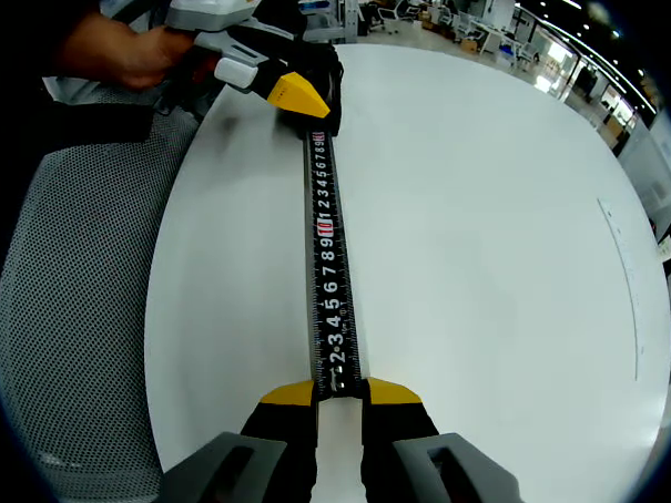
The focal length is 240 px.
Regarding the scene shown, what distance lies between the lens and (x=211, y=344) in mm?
134

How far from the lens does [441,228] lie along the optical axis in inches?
6.31

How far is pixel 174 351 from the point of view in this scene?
131 millimetres

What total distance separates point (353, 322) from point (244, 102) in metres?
0.299

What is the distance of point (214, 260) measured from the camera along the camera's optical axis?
159 mm

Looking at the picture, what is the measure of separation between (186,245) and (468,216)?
229mm

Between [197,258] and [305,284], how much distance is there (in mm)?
90

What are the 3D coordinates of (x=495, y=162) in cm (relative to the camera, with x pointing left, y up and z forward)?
(-16.3, 9.5, 18.9)

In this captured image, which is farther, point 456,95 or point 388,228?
point 456,95

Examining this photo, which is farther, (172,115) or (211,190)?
(172,115)

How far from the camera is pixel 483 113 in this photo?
0.225m

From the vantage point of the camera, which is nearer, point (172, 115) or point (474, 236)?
point (474, 236)

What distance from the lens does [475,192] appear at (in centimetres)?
17.3

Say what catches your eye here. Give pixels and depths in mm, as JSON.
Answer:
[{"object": "dark numbered blade", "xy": [325, 283], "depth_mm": 128}]

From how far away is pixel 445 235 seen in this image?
15.8cm

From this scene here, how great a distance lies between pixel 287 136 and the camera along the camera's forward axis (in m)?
0.208

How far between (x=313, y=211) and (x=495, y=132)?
0.812 feet

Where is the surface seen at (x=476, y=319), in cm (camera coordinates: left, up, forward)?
(-9.5, -4.5, 13.3)
